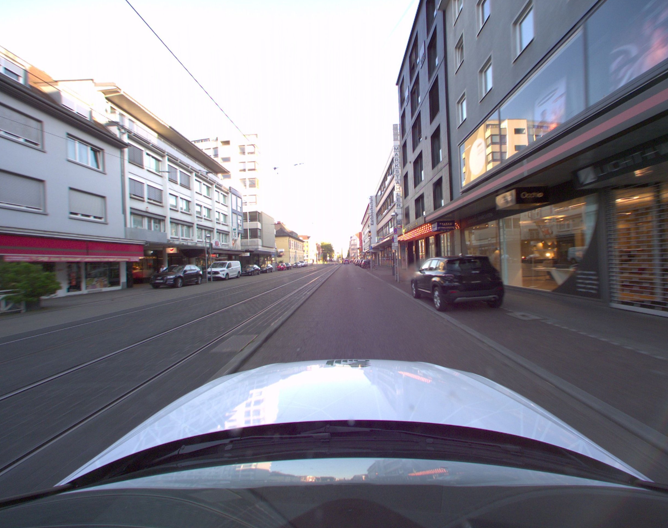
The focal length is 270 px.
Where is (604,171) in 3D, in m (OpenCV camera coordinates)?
(6.08, -2.06, 5.70)

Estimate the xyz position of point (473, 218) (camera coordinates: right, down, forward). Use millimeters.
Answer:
(7069, -2270, 13153)

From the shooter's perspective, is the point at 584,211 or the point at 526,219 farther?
the point at 526,219

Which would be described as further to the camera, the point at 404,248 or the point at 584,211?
the point at 404,248

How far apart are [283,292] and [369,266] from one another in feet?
85.6

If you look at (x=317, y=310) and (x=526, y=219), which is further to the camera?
(x=526, y=219)

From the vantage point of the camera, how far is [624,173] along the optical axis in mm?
5320

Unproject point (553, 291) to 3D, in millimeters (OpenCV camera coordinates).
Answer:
(6968, 853, 8203)

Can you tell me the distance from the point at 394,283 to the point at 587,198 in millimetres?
9763

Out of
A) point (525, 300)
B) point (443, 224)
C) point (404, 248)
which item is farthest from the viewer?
point (404, 248)

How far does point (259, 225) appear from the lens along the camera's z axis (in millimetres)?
51476

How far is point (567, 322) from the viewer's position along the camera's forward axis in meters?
5.47

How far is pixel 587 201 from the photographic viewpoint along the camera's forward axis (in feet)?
23.2

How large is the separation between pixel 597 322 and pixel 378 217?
5046 cm

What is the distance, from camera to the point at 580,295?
727 centimetres

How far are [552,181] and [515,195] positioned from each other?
98 cm

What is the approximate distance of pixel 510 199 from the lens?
7898 mm

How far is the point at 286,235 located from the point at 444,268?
70.9 meters

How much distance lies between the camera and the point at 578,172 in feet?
20.5

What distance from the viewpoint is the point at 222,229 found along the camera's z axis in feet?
120

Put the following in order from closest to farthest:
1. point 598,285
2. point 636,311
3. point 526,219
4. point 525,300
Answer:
point 636,311 < point 598,285 < point 525,300 < point 526,219

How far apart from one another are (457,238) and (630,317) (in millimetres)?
10332

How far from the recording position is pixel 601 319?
547 centimetres
